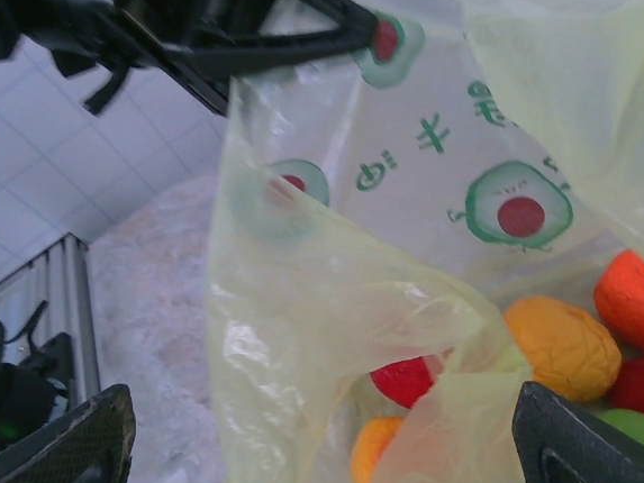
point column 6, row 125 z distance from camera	554mm.
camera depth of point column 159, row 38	190mm.
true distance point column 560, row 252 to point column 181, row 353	338mm.
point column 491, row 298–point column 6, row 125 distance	609mm.
